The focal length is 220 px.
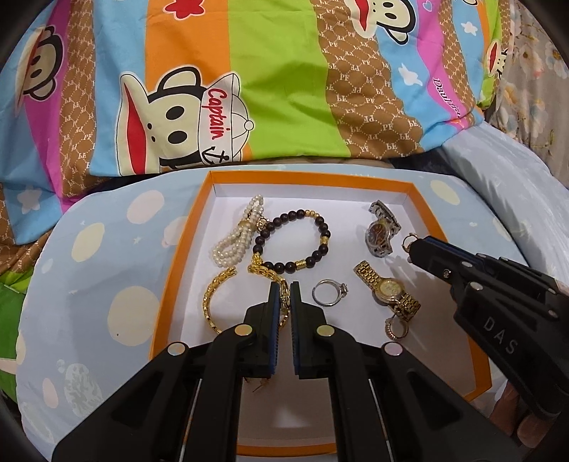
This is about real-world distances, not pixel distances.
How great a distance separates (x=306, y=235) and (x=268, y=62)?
26.6 centimetres

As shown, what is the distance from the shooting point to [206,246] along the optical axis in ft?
0.55

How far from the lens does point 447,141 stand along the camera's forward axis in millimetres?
292

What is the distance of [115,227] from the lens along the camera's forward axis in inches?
7.05

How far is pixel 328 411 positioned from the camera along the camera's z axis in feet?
0.31

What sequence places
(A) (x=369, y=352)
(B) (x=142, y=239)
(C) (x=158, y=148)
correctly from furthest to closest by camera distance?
(C) (x=158, y=148) > (B) (x=142, y=239) > (A) (x=369, y=352)

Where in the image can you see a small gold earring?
(409, 242)

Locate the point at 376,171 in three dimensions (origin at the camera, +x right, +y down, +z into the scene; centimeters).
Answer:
(12.1, -7.8, 26.2)

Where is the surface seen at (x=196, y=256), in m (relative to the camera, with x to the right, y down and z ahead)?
(-0.068, 0.020, 0.158)

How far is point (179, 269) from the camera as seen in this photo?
0.13 meters

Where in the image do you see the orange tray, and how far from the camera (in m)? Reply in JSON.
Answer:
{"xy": [185, 235], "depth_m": 0.142}

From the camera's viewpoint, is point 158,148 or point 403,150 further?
point 403,150

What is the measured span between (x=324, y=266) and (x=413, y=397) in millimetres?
126

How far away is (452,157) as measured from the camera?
285 millimetres

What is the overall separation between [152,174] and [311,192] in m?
0.24

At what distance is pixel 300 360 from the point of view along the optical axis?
6.6cm

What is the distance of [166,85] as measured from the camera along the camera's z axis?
0.22 meters

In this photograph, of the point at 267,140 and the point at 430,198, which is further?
the point at 267,140

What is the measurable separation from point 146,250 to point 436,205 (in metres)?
0.32
